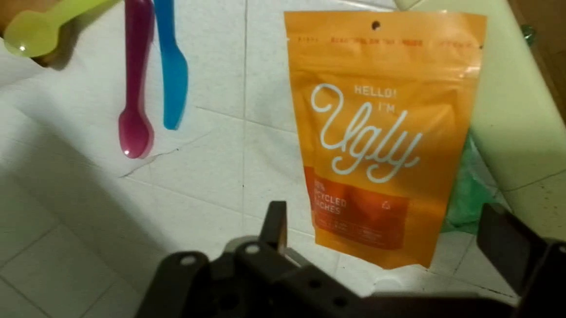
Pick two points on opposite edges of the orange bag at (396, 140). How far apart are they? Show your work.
True size ≈ 12.7 cm
Opposite edges: (299, 140), (465, 140)
Size in the image = 465 - 299 = 166 px
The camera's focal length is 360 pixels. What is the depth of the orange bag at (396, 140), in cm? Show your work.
Depth = focal length · true size / size in the image = 360 · 12.7 / 166 = 27.5 cm
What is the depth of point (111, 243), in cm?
48.7
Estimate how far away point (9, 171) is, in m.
0.460
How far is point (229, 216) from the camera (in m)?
0.388
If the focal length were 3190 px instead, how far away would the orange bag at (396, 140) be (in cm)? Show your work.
Depth = focal length · true size / size in the image = 3190 · 12.7 / 166 = 244.1 cm
